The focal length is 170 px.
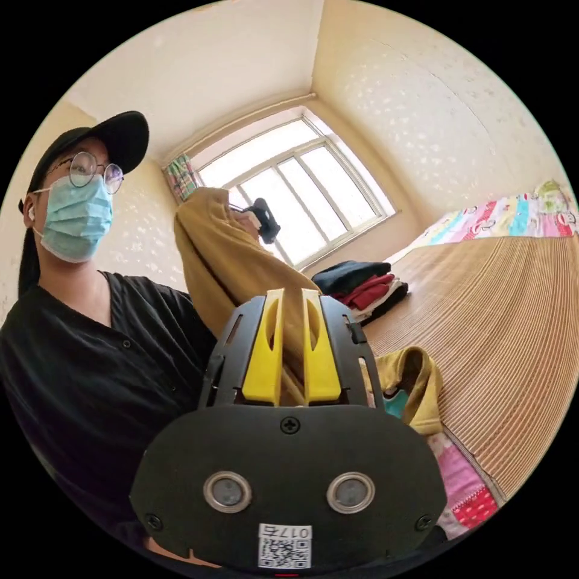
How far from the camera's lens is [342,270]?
2.512 ft

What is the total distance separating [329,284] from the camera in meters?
0.697

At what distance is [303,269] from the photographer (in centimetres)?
194.7

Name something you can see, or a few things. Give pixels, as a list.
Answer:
- striped mat (513, 338)
- window (290, 180)
